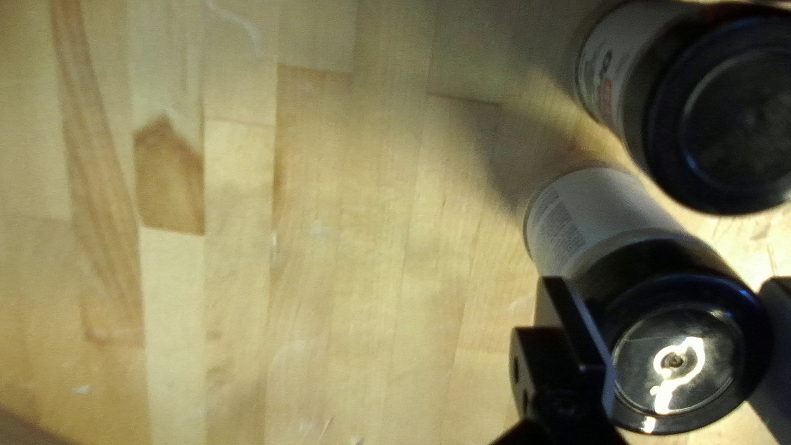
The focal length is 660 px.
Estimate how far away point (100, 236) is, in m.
0.279
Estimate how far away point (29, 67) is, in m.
0.251
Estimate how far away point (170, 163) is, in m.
0.264
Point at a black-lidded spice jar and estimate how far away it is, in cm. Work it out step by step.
Location: (717, 81)
Edges: (708, 213), (724, 3)
Apparent span = √((724 − 708)² + (213 − 3)²) = 211 px
Actual span ≈ 4.4 cm
Depth = focal length × actual span ÷ apparent span = 660 × 4.4 ÷ 211 = 13.8 cm
